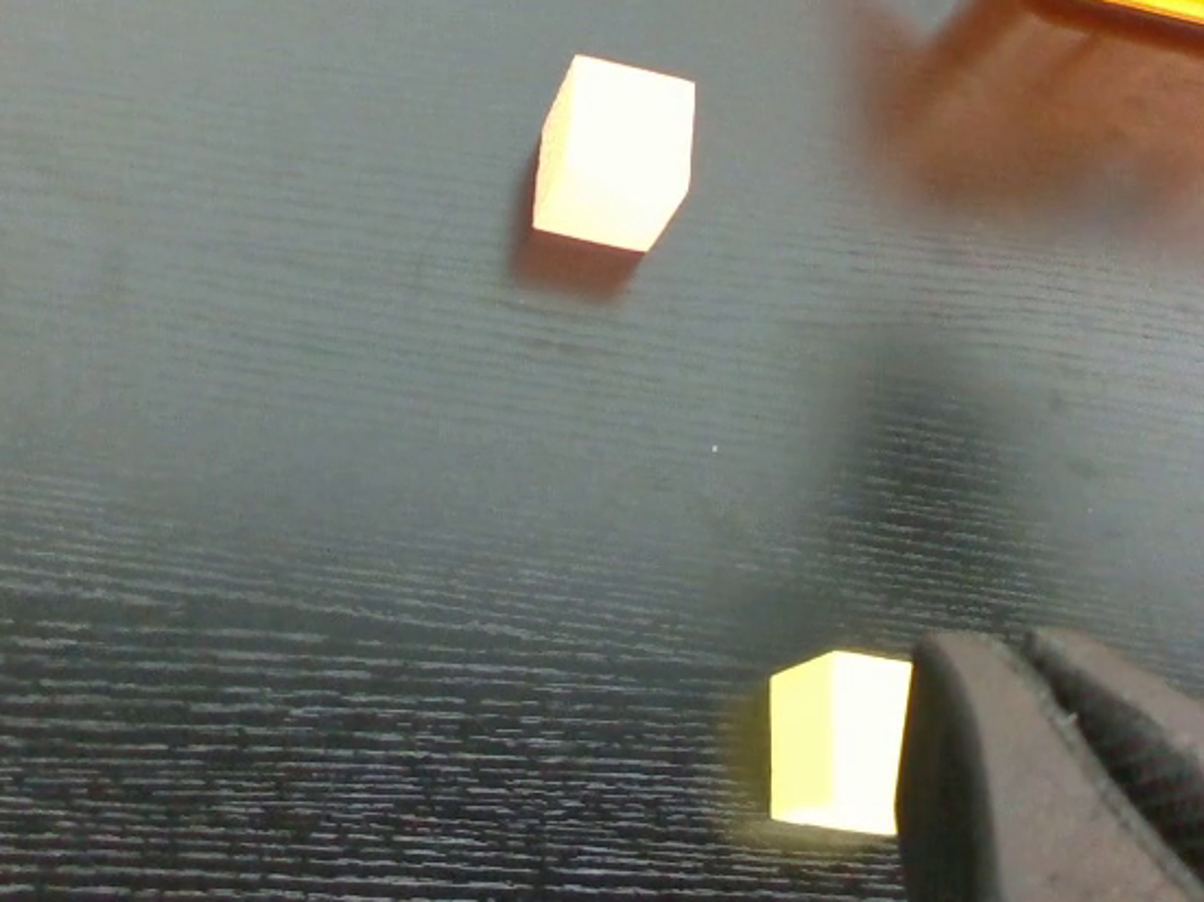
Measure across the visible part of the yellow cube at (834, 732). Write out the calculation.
Actual span: about 4.3 cm
Edge pixels: (825, 826), (843, 650)
Span in pixels = sqrt((843 - 825)^2 + (826 - 650)^2) = 177 px
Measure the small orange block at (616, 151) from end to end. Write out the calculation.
Actual span: about 5.2 cm
Edge pixels: (597, 241), (635, 68)
Span in pixels = sqrt((635 - 597)^2 + (241 - 68)^2) = 177 px
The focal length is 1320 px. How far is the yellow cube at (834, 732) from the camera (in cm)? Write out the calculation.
Depth = focal length * actual span / span in pixels = 1320 * 4.3 / 177 = 32.1 cm
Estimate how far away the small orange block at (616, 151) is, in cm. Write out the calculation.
Depth = focal length * actual span / span in pixels = 1320 * 5.2 / 177 = 38.8 cm
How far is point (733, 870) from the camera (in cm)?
33.4
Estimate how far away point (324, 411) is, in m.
0.36
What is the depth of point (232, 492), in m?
0.35
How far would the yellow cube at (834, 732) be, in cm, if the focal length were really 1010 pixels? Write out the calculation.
Depth = focal length * actual span / span in pixels = 1010 * 4.3 / 177 = 24.5 cm
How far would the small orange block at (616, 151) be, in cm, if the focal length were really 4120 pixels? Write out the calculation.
Depth = focal length * actual span / span in pixels = 4120 * 5.2 / 177 = 121.0 cm
